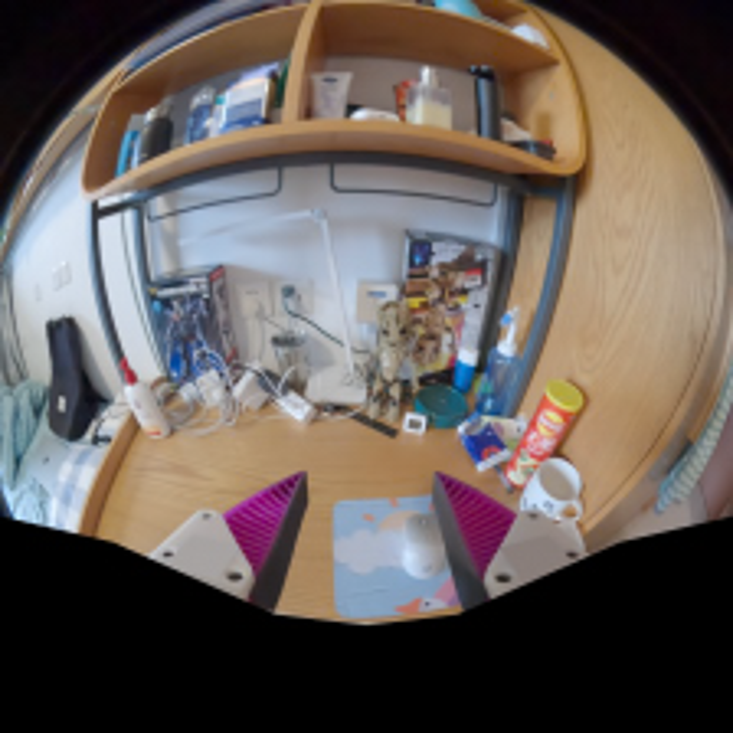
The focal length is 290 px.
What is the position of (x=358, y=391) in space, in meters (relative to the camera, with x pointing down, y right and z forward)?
(0.059, -0.020, 0.660)

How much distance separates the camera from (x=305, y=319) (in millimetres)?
646

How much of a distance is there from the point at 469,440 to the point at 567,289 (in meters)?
0.352

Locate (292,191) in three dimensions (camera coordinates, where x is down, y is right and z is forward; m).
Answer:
(-0.360, -0.153, 0.499)

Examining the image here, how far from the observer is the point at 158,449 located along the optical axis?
48.2cm

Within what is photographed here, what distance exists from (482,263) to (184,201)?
2.237ft

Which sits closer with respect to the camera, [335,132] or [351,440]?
[335,132]

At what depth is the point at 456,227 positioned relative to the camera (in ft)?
1.830

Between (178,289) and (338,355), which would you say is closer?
(178,289)

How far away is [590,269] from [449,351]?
0.381m

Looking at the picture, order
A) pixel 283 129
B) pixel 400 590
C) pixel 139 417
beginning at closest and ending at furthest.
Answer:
pixel 283 129 < pixel 400 590 < pixel 139 417

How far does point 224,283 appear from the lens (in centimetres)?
58.4

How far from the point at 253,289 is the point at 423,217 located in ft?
1.349

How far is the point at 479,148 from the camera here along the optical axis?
265 mm

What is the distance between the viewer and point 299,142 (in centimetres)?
29.7

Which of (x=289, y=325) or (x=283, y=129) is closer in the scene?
(x=283, y=129)

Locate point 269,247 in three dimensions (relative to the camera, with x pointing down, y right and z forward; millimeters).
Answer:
(-257, -210, 559)

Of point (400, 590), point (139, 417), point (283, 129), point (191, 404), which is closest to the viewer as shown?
point (283, 129)

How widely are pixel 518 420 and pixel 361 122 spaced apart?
25.03 inches

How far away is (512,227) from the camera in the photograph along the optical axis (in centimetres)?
50.8

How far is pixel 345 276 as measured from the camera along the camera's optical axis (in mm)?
607

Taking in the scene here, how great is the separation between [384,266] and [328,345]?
0.762 ft

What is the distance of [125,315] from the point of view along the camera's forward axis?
0.577m
